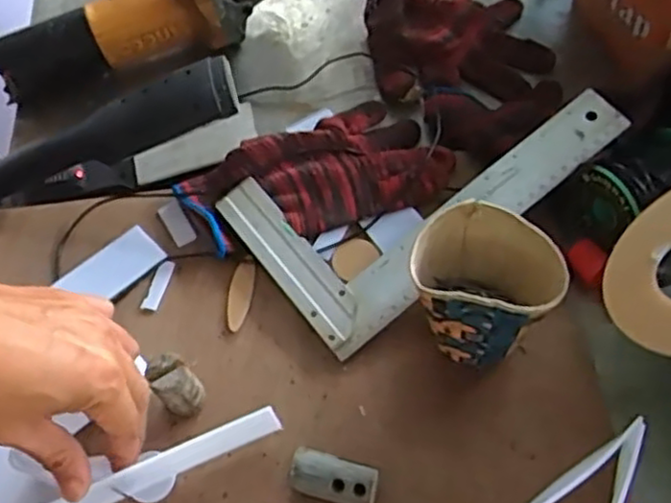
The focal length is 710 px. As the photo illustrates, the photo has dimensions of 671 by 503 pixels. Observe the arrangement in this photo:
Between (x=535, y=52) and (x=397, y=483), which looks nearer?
(x=397, y=483)

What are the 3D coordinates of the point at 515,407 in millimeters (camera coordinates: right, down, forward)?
(111, 96, 439)

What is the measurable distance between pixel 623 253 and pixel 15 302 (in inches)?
11.65

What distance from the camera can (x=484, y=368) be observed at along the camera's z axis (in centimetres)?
45.3

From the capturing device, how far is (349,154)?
0.541 metres

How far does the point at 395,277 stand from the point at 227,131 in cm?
18.6

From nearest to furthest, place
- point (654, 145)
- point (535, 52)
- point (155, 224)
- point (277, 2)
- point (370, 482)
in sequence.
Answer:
point (370, 482), point (654, 145), point (155, 224), point (535, 52), point (277, 2)

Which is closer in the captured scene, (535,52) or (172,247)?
(172,247)

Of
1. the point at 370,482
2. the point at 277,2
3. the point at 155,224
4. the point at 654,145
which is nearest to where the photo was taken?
the point at 370,482

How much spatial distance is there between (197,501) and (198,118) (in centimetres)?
26.3

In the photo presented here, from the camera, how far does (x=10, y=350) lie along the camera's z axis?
0.340 metres

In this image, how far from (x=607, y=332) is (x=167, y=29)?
43.2cm

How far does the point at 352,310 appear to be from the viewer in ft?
1.553

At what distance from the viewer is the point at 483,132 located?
534mm

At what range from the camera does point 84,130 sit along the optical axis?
1.764ft

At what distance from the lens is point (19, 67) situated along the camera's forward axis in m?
0.606

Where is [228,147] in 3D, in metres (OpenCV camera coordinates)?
(-0.083, -0.081, 0.554)

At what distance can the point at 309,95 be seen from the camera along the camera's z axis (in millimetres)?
618

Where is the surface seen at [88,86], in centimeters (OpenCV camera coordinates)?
(-21.7, -14.5, 62.6)

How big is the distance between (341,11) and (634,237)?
0.426m

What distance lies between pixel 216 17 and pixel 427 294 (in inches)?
13.59

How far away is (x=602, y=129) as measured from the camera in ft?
1.622

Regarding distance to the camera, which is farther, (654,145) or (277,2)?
(277,2)
